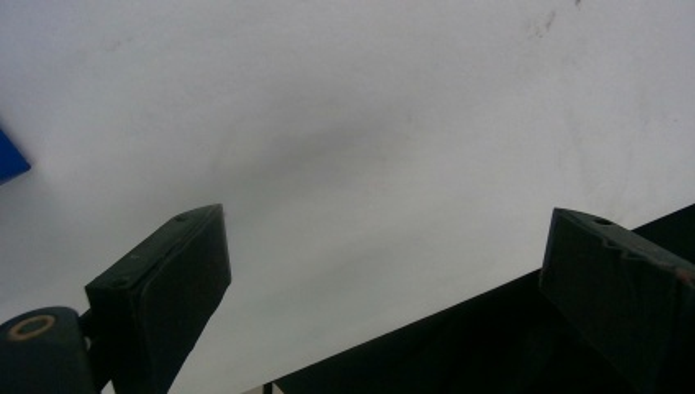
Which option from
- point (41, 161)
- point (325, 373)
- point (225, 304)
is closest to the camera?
point (41, 161)

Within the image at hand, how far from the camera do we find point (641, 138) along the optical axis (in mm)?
173

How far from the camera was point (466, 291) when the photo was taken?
0.187m

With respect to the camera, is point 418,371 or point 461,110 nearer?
point 461,110

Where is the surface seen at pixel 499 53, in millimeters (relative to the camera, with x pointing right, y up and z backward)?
(64, 61, -149)

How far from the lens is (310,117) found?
147 millimetres

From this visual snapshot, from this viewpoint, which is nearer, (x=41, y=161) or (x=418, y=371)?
(x=41, y=161)

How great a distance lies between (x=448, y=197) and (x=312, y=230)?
0.066 meters

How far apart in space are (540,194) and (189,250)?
162mm

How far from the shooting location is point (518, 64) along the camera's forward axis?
0.152m

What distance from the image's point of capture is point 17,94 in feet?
0.423

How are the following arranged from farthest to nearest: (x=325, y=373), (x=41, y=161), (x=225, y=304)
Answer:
(x=325, y=373)
(x=225, y=304)
(x=41, y=161)

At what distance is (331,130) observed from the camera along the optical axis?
0.492ft

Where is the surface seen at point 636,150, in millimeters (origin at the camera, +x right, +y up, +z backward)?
(143, 23, -175)

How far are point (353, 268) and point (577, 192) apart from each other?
0.389 ft

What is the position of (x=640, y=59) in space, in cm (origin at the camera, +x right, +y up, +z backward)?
(13.2, 6.2, -16.0)

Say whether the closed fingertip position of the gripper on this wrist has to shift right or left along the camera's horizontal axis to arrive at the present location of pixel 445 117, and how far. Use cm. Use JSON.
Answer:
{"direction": "right", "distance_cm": 3.3}

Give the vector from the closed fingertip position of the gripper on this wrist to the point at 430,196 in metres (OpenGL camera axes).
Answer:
(0.029, 0.008, -0.053)

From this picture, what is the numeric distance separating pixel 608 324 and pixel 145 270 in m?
0.091

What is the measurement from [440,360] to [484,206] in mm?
178

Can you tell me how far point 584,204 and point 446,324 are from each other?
0.150 meters

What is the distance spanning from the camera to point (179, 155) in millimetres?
144

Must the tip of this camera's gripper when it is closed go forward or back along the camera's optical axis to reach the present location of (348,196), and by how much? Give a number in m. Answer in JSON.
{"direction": "forward", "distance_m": 0.047}

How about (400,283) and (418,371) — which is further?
(418,371)

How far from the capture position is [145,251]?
0.073 meters

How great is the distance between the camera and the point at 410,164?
160mm

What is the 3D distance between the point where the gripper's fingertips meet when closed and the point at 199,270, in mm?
55
